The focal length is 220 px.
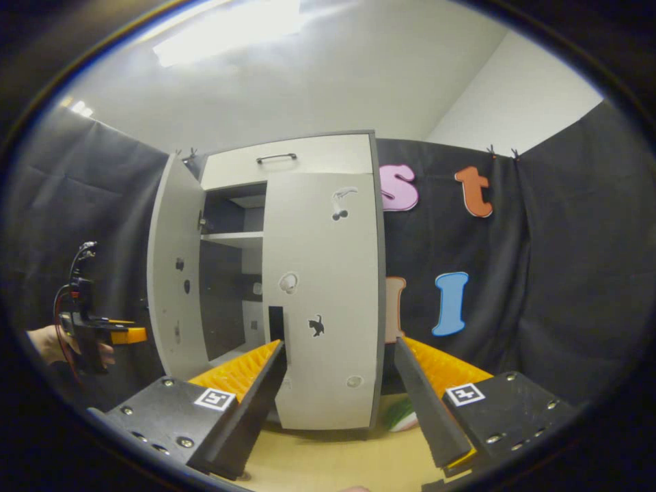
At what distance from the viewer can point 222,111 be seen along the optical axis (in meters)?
1.576

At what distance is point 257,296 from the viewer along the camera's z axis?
787mm

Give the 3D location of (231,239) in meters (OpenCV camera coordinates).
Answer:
(-0.271, -0.022, 0.576)

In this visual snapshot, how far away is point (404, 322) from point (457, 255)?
0.383m

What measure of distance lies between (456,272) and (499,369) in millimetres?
663

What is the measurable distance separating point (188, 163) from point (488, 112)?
210.1 cm

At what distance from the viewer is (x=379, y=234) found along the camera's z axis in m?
0.466

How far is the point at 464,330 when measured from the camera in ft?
2.433

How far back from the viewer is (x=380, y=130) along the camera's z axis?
216.5 cm

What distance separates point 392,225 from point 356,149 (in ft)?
1.345

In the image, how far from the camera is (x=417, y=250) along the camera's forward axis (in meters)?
0.816

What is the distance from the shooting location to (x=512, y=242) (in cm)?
73.7

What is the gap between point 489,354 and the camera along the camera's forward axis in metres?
0.694

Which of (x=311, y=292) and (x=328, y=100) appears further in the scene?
(x=328, y=100)

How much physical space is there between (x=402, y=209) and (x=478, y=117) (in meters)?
1.408

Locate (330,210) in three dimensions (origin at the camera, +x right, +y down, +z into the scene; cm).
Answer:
(0.5, -8.9, 47.9)

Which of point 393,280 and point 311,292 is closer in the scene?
point 311,292

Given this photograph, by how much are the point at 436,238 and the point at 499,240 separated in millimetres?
338

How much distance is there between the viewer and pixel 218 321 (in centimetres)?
60.1

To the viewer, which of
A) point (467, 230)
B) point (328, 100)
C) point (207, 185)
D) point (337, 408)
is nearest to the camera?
point (337, 408)

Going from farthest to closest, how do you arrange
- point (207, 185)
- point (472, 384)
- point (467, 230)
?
point (467, 230), point (207, 185), point (472, 384)

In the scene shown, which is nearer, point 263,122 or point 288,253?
point 288,253

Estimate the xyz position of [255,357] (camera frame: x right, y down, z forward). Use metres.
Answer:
(-0.047, 0.080, 0.117)
